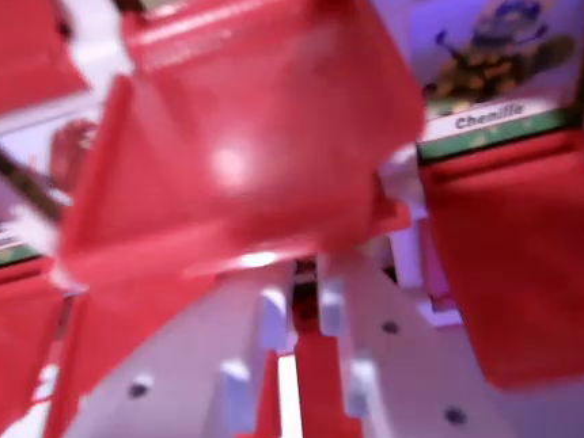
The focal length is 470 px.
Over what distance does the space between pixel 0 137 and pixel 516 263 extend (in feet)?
0.253

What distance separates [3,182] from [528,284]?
7.8cm

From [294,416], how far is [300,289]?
0.145 ft

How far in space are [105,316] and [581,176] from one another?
0.079 metres

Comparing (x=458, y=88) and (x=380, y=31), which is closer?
(x=380, y=31)

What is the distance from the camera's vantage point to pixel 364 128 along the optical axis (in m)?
0.034

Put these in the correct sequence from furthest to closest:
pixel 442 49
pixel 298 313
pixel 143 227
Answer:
pixel 298 313, pixel 442 49, pixel 143 227

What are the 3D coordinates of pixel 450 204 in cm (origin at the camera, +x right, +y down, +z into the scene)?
(2.5, -0.2, 7.5)

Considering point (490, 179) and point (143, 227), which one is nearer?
point (143, 227)

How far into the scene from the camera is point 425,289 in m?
0.106

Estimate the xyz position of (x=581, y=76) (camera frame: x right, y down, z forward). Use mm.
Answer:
(43, -21, 72)

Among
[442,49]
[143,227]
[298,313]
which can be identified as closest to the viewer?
[143,227]

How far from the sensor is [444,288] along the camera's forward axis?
0.104 m

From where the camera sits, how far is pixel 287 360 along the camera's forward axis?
131mm

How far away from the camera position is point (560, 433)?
0.418 feet

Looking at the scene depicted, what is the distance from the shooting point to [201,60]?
0.050 meters

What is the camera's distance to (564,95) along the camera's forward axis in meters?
0.074

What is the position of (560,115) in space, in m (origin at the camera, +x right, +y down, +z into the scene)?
(0.042, -0.016, 0.077)

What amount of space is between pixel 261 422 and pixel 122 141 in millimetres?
78

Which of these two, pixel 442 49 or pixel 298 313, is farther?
pixel 298 313

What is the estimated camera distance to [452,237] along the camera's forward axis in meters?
0.072

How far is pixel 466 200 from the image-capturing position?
0.246 ft
